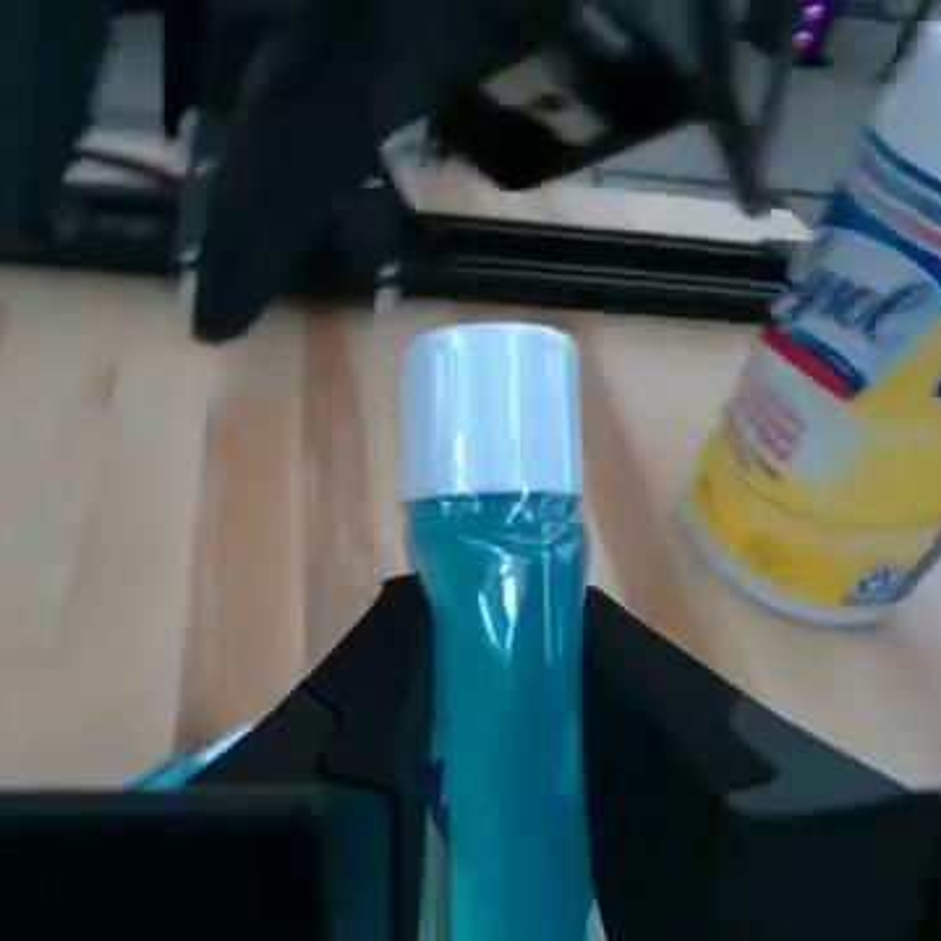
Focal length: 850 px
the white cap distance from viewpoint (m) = 0.094
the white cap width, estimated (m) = 0.021
